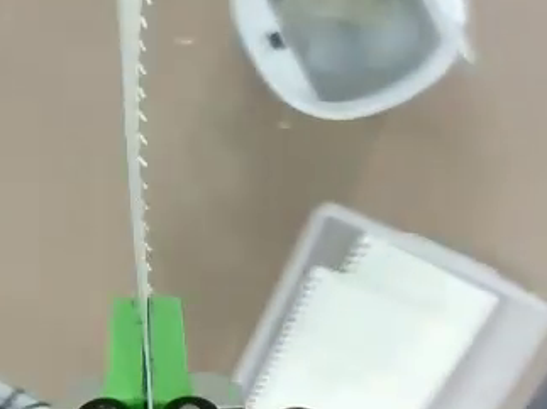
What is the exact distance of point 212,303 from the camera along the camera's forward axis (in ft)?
1.804

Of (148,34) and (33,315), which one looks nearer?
(148,34)

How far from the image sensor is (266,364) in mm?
558

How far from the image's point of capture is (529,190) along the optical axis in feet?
1.685

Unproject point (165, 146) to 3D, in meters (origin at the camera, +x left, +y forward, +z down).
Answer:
(0.092, 0.518, -0.050)

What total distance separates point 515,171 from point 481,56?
103 millimetres

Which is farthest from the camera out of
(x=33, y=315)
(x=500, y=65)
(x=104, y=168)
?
(x=33, y=315)

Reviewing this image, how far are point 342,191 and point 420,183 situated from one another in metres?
0.067

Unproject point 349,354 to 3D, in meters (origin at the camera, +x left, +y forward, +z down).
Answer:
(-0.071, 0.553, 0.137)

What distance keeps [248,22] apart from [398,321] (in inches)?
12.18

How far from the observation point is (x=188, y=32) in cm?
49.5

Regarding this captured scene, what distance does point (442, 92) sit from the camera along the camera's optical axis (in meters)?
0.498

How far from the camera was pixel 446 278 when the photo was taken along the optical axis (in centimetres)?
53.2

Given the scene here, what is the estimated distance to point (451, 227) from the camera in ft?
1.720

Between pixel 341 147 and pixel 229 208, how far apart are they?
0.109 meters

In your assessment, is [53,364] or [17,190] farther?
[53,364]

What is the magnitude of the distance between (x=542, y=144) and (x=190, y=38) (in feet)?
1.037

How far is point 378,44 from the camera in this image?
459 mm

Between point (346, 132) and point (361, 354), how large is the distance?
202 mm

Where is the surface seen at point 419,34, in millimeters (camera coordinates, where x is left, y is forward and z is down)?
(-98, 392, -112)

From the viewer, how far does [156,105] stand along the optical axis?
0.510 m

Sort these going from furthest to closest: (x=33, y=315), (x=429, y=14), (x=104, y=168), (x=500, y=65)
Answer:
(x=33, y=315)
(x=104, y=168)
(x=500, y=65)
(x=429, y=14)

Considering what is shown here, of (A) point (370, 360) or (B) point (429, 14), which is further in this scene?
(A) point (370, 360)
